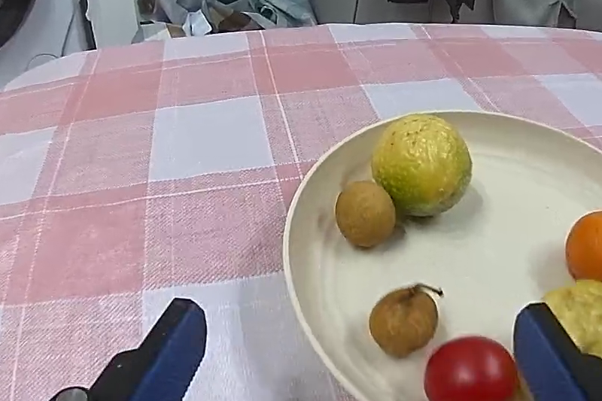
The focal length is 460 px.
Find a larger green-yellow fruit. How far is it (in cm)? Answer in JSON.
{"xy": [419, 159], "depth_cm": 20.8}
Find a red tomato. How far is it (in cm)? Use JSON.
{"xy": [469, 372], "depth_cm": 14.5}
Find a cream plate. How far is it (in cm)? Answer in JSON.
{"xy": [494, 253], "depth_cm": 22.1}
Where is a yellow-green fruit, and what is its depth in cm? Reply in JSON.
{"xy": [595, 314], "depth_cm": 13.8}
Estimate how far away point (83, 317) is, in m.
0.177
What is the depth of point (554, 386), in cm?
8.0
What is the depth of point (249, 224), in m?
0.229
